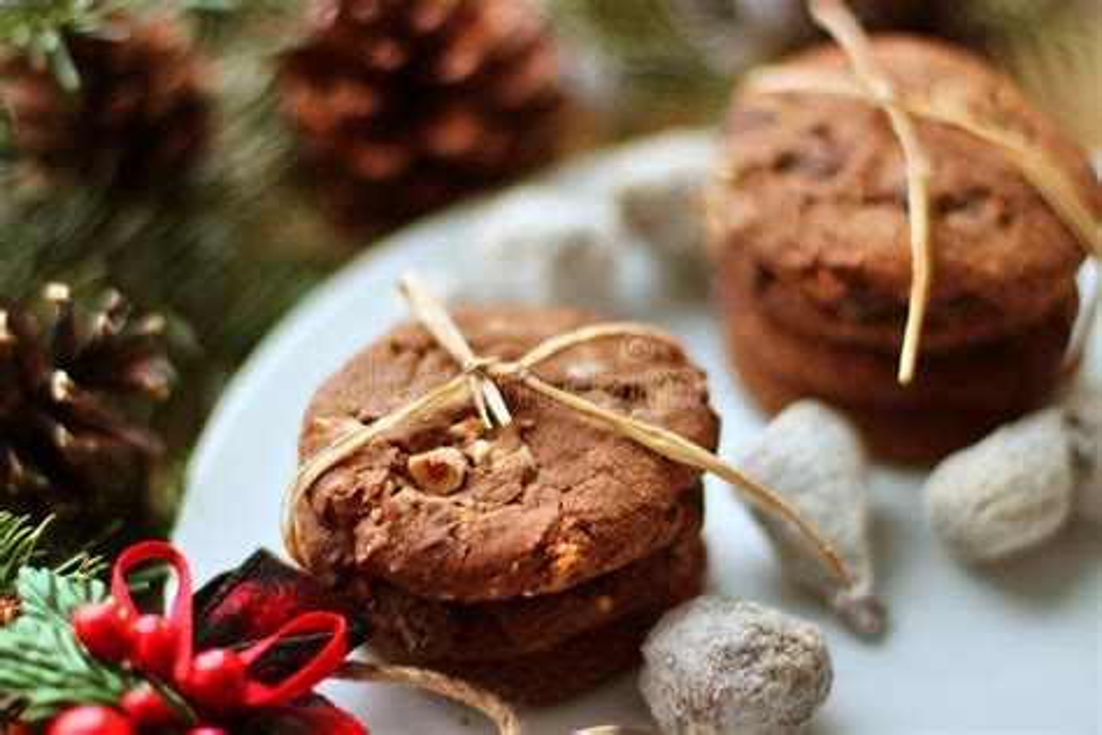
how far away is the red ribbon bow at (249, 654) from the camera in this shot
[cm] The depth is 32.1 centimetres.
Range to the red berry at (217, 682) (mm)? Roughly 312 millimetres from the viewpoint.
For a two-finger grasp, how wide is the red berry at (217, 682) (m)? 0.010 metres or so.
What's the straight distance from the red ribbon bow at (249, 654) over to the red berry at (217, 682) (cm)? ~1.0 centimetres
